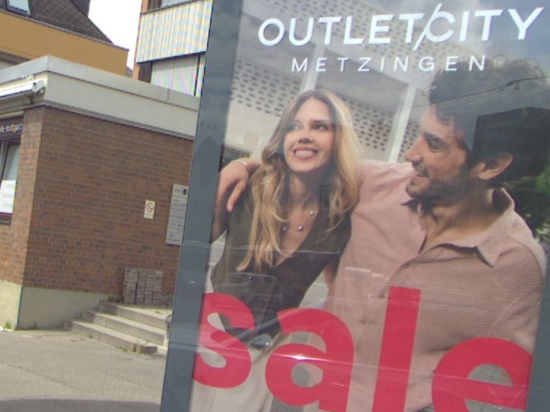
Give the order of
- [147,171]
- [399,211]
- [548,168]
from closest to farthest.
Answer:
[548,168], [399,211], [147,171]

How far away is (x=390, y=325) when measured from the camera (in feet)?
8.85

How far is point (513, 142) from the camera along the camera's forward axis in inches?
103

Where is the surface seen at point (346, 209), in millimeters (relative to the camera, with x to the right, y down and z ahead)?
(245, 16, 2780)

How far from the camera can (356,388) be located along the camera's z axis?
8.83 ft

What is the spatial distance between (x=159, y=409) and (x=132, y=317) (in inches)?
195

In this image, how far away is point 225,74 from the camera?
2.97 meters

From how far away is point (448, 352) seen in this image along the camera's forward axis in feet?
8.58

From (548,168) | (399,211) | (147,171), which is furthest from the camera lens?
(147,171)

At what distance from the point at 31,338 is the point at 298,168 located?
8.70m

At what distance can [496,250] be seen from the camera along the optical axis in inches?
103

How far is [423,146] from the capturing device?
8.97 feet

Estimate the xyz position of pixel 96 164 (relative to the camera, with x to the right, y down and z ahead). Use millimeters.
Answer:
(-2951, -698, 12106)

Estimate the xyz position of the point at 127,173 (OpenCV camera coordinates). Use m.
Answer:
(-2.52, -0.56, 12.59)

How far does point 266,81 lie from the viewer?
2.92 metres

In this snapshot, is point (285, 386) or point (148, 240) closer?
point (285, 386)

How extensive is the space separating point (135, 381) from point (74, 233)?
14.8ft

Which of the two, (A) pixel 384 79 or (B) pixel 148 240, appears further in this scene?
(B) pixel 148 240

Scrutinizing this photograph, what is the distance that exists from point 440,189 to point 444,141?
16 cm

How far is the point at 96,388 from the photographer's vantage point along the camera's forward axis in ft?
24.2

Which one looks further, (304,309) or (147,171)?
(147,171)

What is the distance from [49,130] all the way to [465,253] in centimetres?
988

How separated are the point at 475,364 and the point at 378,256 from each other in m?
0.47
